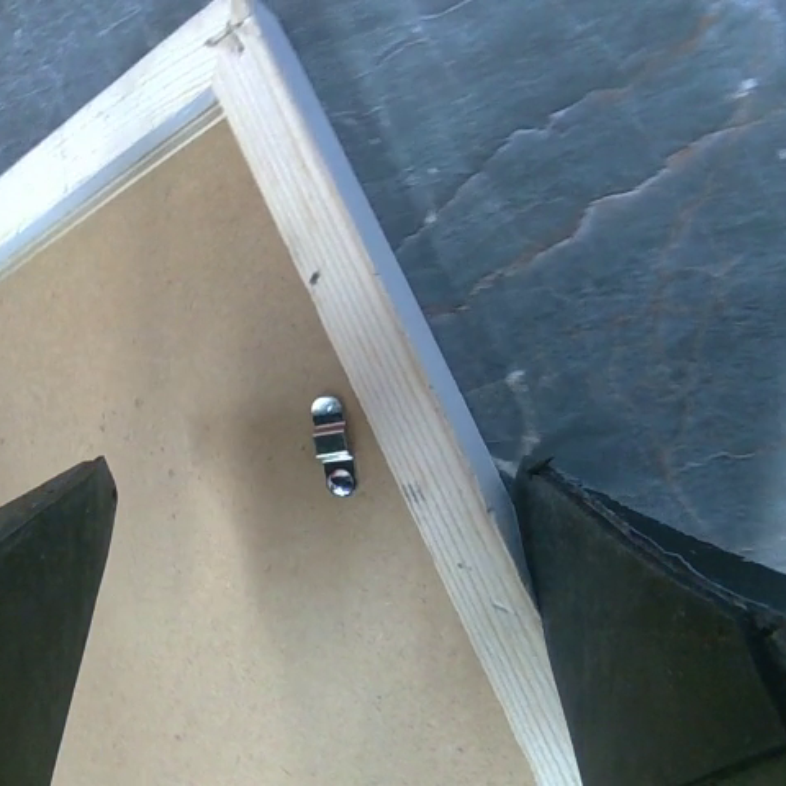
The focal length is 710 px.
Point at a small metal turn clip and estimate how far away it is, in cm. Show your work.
Position in the image: (329, 418)
Edges: (322, 396), (343, 496)
Apparent size = √((343 − 322)² + (496 − 396)²) = 102 px
True size ≈ 2.3 cm
Depth = focal length × true size ÷ apparent size = 710 × 2.3 ÷ 102 = 16.0 cm
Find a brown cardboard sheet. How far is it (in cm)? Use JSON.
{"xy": [280, 670], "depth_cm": 17.7}
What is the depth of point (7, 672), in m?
0.098
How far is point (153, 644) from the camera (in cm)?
19.2
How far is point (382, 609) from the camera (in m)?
0.163
